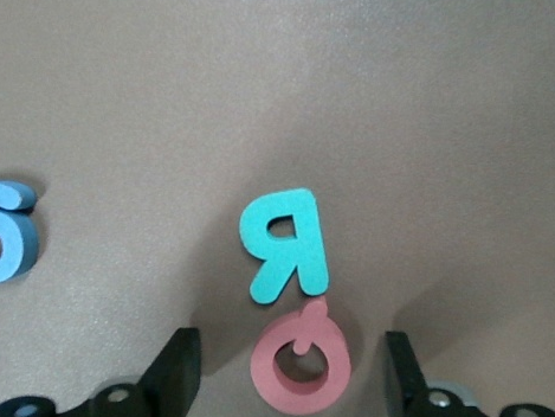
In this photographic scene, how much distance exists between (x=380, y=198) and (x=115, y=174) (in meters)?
0.09

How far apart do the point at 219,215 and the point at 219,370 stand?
0.05 meters

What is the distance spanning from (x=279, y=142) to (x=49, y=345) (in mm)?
105

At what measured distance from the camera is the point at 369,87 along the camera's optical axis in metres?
0.14

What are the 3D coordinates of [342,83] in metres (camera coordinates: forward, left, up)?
(0.146, -0.021, 0.041)

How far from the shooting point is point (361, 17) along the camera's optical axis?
143mm

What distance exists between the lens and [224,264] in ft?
0.51

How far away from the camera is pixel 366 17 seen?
0.14 metres

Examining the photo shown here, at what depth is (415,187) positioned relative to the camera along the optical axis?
148mm

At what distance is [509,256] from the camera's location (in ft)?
0.48

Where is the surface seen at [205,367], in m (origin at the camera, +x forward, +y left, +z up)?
(0.161, 0.024, -0.054)

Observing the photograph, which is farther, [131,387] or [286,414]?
[286,414]

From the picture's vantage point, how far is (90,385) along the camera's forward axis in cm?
16.5

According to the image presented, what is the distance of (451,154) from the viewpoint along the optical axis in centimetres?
14.6

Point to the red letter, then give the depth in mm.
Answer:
(298, 363), 158 mm

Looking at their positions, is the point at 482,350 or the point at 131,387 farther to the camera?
the point at 482,350

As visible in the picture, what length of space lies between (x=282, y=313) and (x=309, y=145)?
0.188 feet
